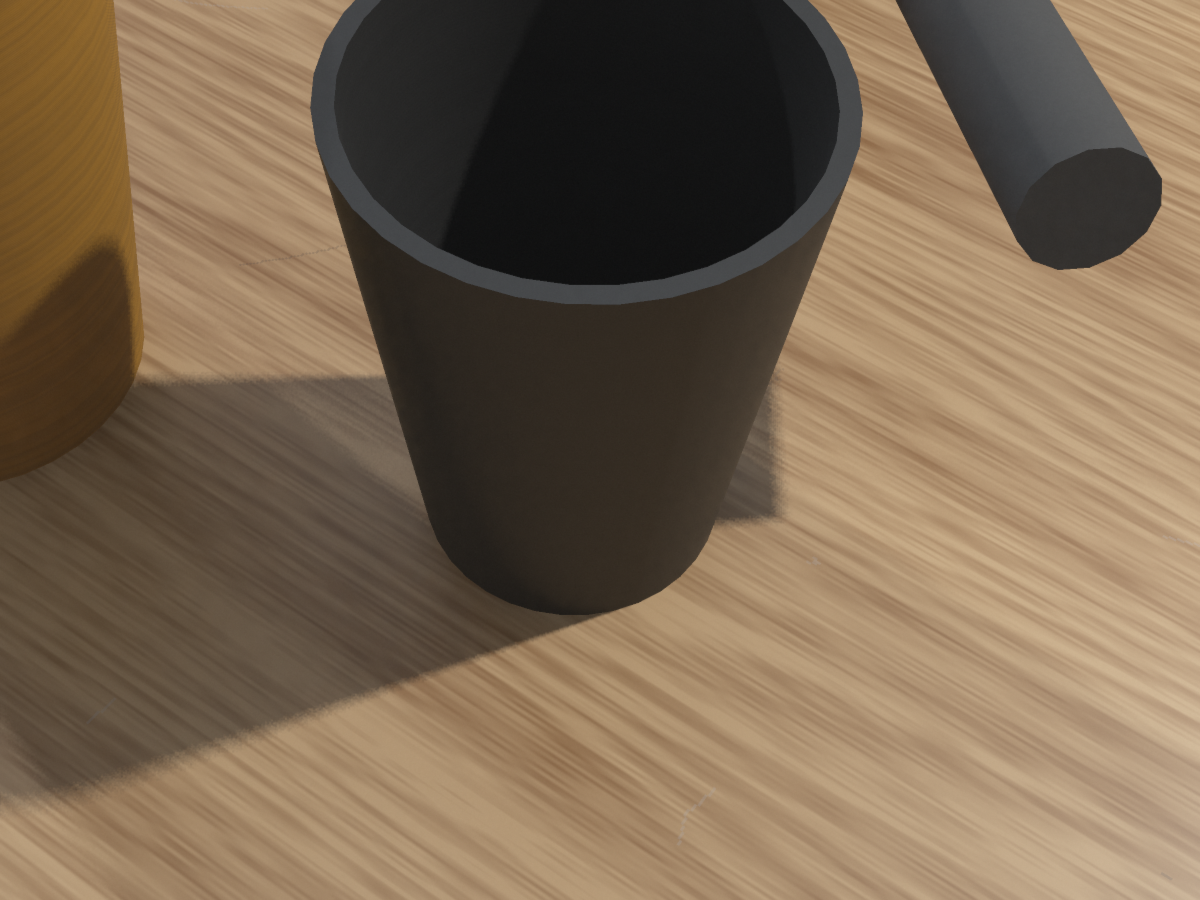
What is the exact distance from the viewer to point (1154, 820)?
0.275 m

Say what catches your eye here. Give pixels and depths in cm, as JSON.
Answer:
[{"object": "cup", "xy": [581, 184], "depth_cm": 28.4}]

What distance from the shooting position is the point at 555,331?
0.217 meters

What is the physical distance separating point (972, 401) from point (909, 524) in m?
0.030

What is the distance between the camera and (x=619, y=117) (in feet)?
0.899

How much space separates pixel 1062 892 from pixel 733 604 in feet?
0.223

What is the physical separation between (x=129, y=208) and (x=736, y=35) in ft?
0.344

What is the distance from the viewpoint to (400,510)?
0.992ft

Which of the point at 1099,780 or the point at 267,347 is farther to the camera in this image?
the point at 267,347

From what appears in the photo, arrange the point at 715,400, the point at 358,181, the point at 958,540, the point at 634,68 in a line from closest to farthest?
1. the point at 358,181
2. the point at 715,400
3. the point at 634,68
4. the point at 958,540

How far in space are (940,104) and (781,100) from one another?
4.81 inches

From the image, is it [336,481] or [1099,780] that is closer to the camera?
[1099,780]

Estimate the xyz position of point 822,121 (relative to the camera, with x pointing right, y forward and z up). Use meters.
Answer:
(0.030, 0.240, 0.044)

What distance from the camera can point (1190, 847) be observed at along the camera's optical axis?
0.272 metres

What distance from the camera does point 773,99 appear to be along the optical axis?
0.254m

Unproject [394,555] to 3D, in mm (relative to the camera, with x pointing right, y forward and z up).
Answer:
(-34, 297, -18)

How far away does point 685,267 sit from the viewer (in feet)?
0.947

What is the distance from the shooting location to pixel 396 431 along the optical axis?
1.024ft
